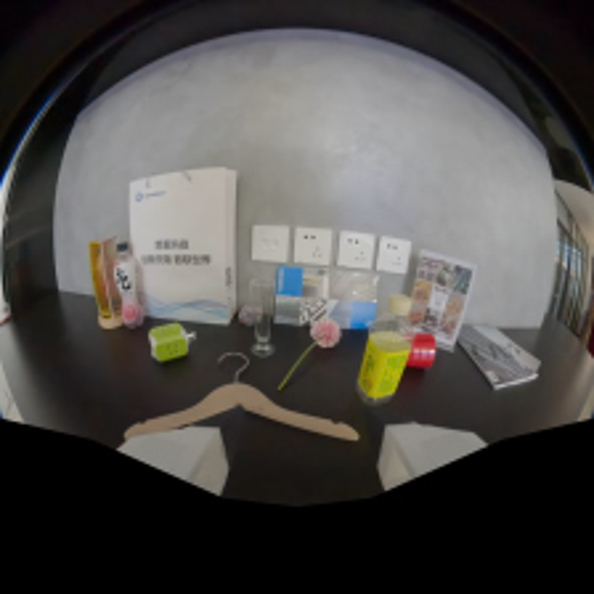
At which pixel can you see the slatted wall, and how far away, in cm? I don't see the slatted wall anywhere in the frame.
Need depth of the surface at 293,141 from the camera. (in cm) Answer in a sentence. Its depth is about 44.6 cm.
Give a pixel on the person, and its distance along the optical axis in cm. I can't find the person in this picture.
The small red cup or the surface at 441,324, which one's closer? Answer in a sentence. The small red cup is closer.
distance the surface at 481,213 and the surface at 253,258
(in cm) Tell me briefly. approx 65.8 cm
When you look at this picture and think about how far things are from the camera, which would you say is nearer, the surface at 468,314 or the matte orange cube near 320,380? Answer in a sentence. I can't see the matte orange cube here.
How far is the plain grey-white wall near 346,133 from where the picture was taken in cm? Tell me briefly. Depth: 43.3 cm.
